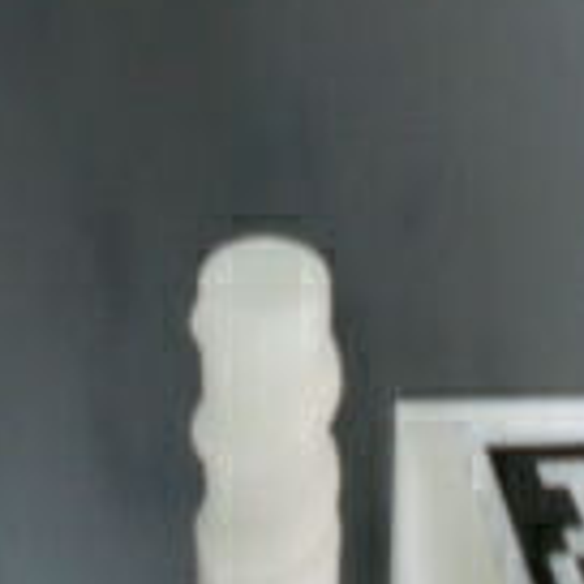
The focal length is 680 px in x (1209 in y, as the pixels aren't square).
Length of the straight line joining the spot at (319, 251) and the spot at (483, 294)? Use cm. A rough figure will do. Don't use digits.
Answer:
four centimetres
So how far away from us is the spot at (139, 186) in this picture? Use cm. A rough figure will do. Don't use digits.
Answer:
sixteen centimetres
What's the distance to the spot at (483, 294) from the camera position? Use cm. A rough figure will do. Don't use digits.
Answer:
sixteen centimetres
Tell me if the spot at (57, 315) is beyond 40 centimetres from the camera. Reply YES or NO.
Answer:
NO
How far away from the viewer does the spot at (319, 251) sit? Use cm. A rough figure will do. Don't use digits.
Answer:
sixteen centimetres
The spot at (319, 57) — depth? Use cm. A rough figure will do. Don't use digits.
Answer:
fifteen centimetres
